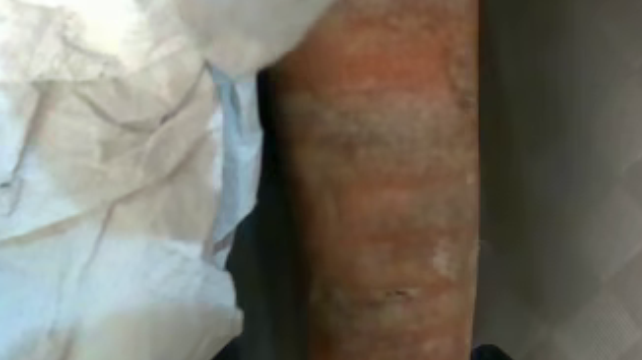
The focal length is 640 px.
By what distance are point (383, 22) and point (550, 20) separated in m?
0.038

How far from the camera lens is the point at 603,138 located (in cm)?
10.0

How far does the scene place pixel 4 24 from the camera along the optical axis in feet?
0.219

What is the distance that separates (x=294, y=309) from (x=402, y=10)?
4.8 centimetres

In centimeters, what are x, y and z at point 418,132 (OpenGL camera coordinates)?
(1.1, 0.6, -7.4)

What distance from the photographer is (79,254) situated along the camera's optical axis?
71mm

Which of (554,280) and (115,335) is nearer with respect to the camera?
(115,335)

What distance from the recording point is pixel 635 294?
10.5 centimetres

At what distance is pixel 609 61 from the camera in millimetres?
98

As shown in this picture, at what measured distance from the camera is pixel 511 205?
0.100 meters

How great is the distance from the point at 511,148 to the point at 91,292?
63 millimetres

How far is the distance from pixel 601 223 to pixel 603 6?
0.034m

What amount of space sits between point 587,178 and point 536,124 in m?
0.012

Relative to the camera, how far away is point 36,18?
0.067 metres

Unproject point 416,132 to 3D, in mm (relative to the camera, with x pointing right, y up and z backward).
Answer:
(11, 6, -74)

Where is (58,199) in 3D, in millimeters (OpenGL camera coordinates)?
(-28, -2, -69)

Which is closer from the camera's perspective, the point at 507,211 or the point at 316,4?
the point at 316,4

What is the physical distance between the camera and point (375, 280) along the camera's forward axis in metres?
0.077

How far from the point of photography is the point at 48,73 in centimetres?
6.8

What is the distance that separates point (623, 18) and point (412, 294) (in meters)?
0.057

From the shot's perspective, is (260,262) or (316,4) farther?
(260,262)
